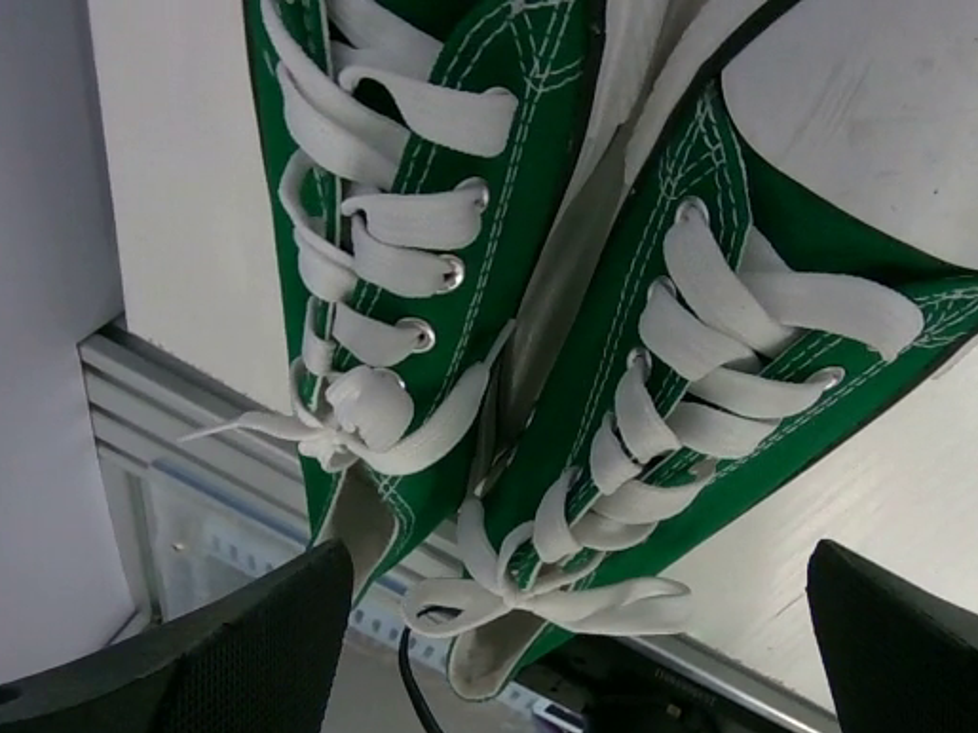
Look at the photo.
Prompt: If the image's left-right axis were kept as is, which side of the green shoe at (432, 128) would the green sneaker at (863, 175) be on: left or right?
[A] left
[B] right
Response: B

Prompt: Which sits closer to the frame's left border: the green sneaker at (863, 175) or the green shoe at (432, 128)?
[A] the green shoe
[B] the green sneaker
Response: A

